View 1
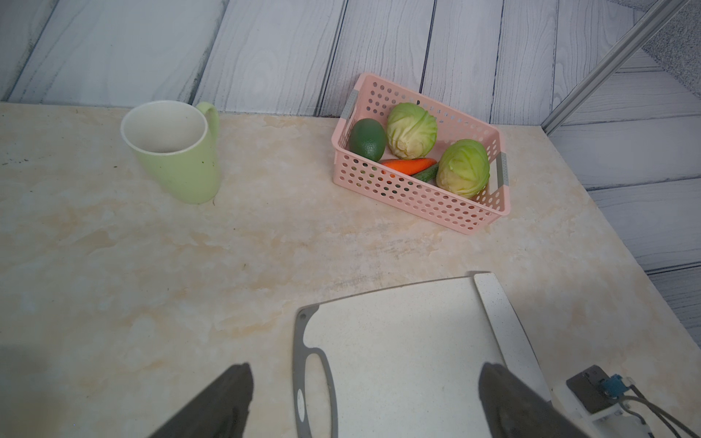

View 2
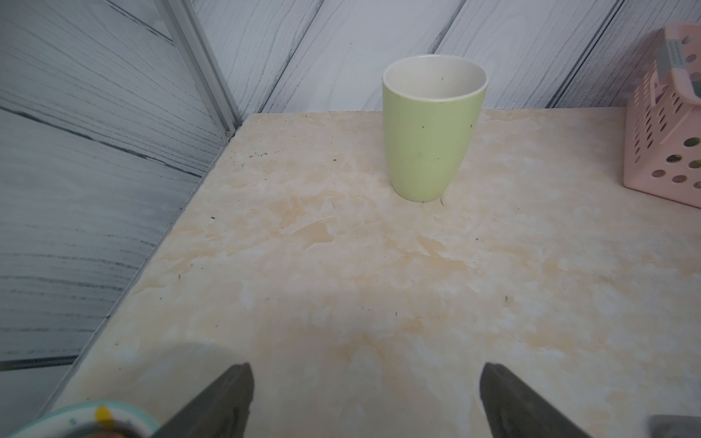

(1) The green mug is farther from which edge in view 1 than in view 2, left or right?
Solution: right
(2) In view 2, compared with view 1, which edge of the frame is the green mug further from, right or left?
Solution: left
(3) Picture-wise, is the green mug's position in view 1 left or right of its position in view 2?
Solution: left
